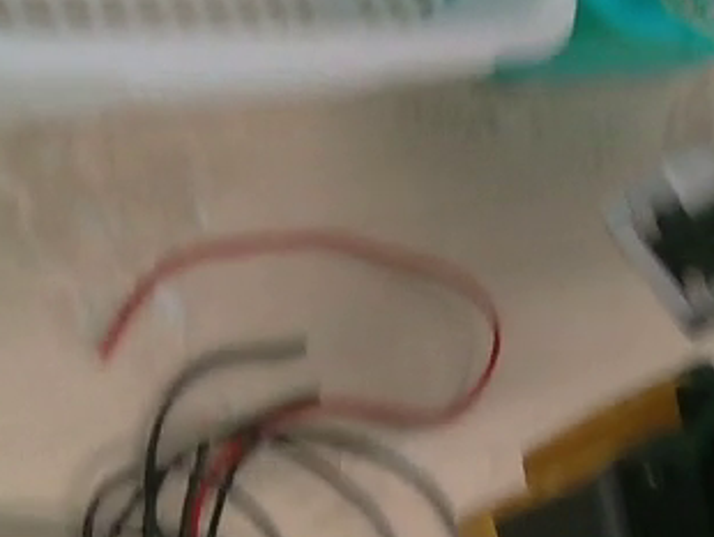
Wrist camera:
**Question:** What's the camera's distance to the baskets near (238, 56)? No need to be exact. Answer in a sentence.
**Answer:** Along the camera's viewing axis, the baskets near (238, 56) is 10 inches out.

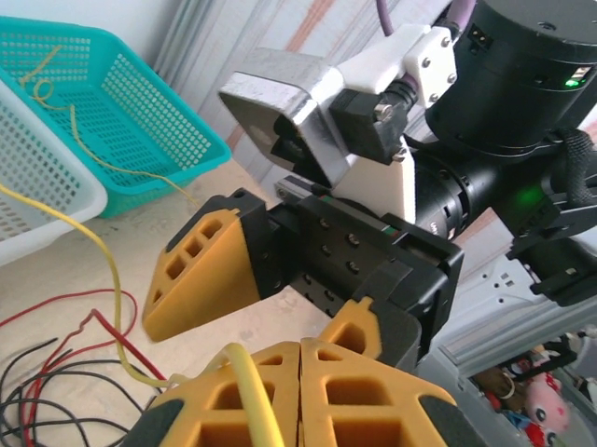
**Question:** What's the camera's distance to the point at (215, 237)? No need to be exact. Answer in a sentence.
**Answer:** Along the camera's viewing axis, the point at (215, 237) is 6 inches out.

